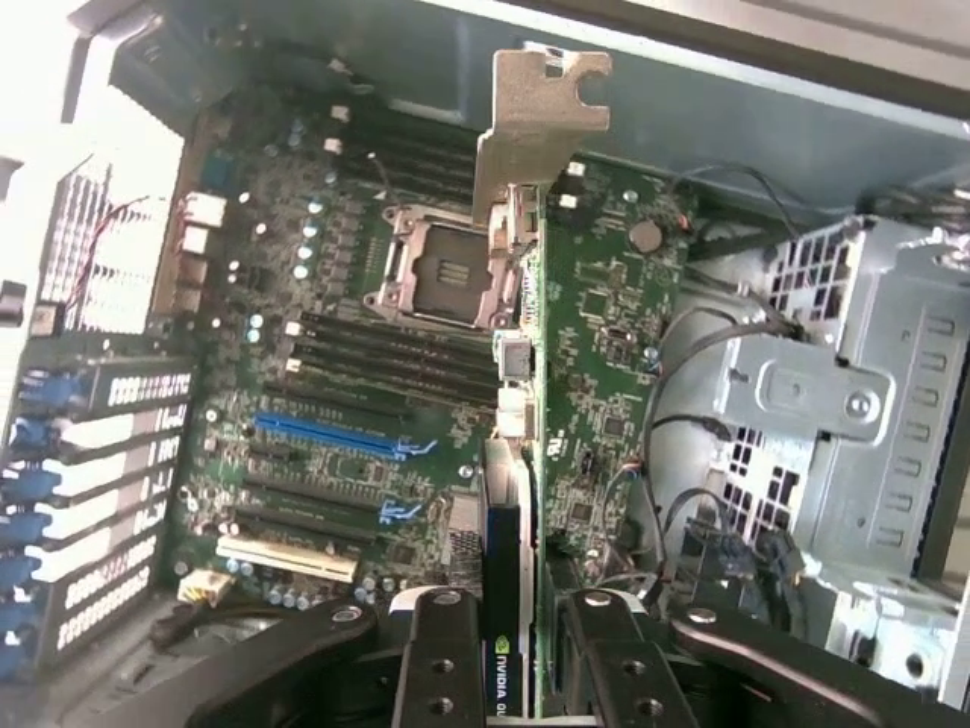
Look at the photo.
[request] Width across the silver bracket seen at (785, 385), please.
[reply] about 1.9 inches
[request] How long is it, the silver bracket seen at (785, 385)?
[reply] about 3.6 inches
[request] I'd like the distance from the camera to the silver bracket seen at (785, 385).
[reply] about 12.1 inches
